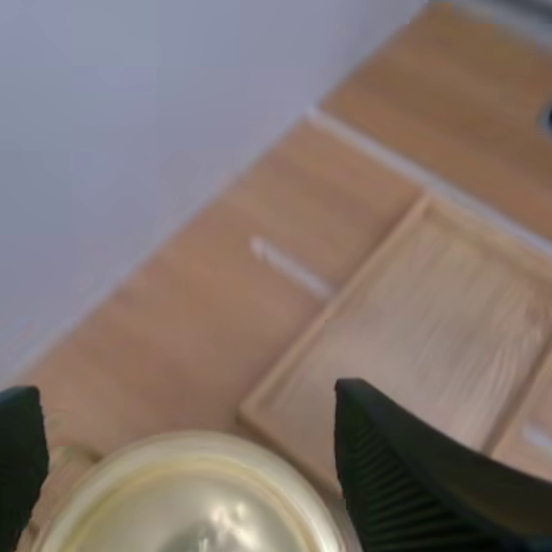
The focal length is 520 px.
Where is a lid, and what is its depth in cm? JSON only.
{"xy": [189, 523], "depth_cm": 27.3}
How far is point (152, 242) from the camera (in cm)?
42.6
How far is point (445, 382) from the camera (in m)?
0.384
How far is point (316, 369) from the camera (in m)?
0.385
